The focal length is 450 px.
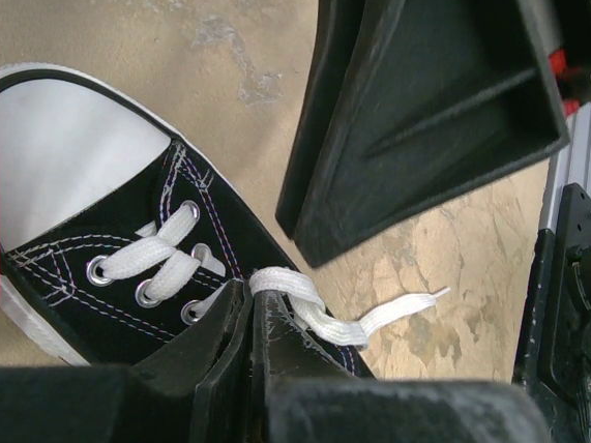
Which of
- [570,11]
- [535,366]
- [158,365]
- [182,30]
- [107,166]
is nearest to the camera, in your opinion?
[158,365]

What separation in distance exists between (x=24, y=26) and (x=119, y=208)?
102 mm

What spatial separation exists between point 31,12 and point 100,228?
11.5 cm

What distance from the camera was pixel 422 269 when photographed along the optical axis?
0.910ft

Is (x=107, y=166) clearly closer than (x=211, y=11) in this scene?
Yes

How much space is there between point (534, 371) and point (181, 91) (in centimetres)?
29.1

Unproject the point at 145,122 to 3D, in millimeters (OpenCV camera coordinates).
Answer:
(-56, -37, 162)

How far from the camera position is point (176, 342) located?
3.55 inches

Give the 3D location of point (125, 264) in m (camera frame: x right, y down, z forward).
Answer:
(-0.052, 0.013, 0.134)

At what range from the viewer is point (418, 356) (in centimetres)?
25.4

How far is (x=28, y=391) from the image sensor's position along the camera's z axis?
0.03 meters

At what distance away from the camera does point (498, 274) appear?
0.32m

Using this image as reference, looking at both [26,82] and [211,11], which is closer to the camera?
[26,82]

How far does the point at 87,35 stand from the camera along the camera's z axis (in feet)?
0.64

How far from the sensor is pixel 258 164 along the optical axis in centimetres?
22.8

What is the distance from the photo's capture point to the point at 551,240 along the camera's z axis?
1.231 feet

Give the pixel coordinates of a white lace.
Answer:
(317,315)

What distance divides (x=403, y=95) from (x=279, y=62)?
0.15 m
